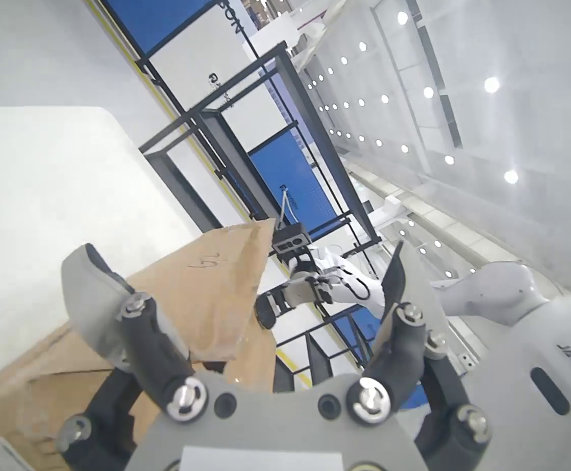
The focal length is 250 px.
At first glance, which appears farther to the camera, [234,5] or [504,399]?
[234,5]

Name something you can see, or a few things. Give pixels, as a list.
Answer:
- box [206,287]

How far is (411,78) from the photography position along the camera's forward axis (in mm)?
4302

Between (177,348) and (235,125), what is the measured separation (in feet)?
9.95

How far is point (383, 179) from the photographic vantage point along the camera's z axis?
6.07 m

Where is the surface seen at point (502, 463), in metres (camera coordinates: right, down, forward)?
(0.313, 0.328, 0.315)

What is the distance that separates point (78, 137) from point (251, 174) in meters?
0.67

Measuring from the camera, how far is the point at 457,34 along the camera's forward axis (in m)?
3.19

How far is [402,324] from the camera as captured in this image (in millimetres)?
77

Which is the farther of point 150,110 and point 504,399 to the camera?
point 150,110

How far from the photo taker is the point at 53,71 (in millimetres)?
1323

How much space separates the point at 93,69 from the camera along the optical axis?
1713 millimetres

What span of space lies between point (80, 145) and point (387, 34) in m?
5.49

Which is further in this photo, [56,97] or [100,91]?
[100,91]

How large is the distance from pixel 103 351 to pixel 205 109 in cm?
98.9

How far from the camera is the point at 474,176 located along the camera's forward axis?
14.456 ft

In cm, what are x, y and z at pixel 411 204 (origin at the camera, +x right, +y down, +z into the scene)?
(279.2, -67.8, 542.5)

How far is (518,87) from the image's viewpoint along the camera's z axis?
2.91 m
